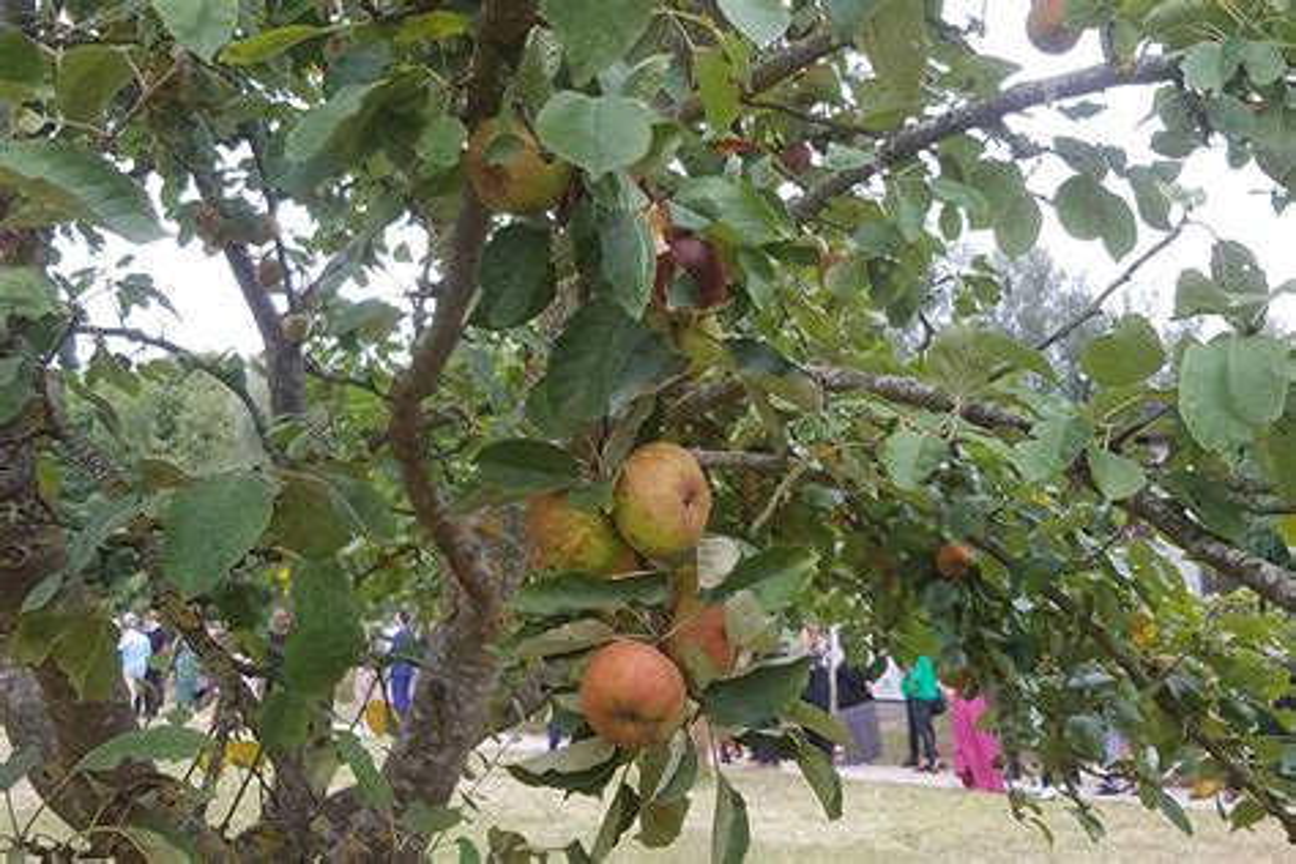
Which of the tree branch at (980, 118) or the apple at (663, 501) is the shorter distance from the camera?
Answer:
the apple
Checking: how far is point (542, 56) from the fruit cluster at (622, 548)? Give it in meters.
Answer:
around 0.33 m
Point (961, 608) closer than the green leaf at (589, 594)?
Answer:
no
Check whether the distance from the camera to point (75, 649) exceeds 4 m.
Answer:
no
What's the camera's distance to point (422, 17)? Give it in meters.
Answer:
around 1.17 m
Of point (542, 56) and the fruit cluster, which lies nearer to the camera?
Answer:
point (542, 56)
